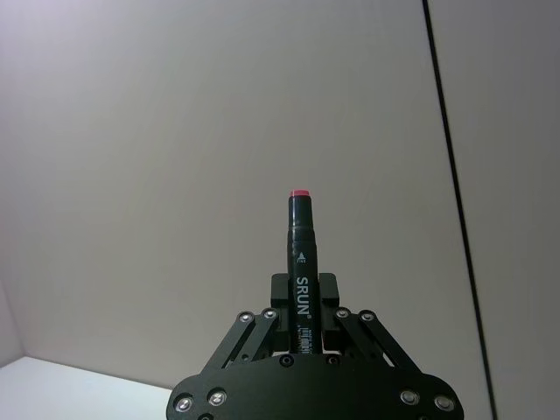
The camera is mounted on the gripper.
the point at (360,109) range from camera:
12.6 inches
straight-line distance the point at (405,301) to the point at (52,308):
27.4 inches
farther item, the point at (79,157) vs the point at (52,308):
The point at (52,308)
depth offset the point at (155,139) relative to the point at (528,325):
6.7 inches
d(the point at (79,157), the point at (360,109)):
18.1 inches
